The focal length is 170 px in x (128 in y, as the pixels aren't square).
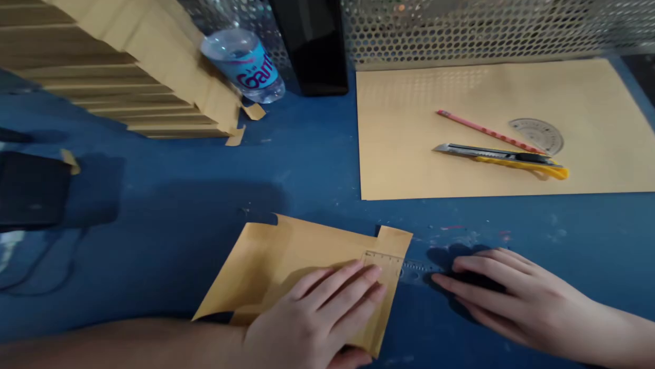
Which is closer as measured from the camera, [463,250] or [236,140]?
[463,250]

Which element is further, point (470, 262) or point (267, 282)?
point (267, 282)

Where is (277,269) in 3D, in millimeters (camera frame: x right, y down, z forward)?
(-61, 142, 224)

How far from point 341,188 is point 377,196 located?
5.3 centimetres

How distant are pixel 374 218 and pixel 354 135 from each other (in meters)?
0.167

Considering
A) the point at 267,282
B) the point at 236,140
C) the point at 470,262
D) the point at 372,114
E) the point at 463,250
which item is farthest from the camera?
the point at 236,140

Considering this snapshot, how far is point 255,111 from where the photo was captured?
0.314 meters

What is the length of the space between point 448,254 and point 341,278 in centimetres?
13.4

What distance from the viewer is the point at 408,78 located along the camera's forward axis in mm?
277

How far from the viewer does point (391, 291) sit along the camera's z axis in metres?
0.182

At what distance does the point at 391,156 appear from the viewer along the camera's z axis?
23.6cm

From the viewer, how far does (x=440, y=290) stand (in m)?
0.170

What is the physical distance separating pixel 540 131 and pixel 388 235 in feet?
1.010

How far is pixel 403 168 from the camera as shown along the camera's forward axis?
0.225 meters

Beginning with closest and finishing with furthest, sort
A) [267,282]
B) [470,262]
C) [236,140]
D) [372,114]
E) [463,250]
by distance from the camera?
1. [470,262]
2. [463,250]
3. [267,282]
4. [372,114]
5. [236,140]

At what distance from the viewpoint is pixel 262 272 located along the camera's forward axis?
22.6cm

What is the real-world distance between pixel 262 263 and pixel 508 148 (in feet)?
1.298

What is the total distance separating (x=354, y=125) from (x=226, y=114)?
19.4 centimetres

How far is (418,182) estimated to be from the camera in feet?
0.702

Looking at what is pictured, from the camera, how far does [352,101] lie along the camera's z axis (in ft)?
0.939

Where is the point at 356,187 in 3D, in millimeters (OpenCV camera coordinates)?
(43, 5, 234)

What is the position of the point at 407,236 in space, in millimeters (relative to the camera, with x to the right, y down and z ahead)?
(98, 84, 189)

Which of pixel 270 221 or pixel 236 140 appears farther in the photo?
pixel 236 140
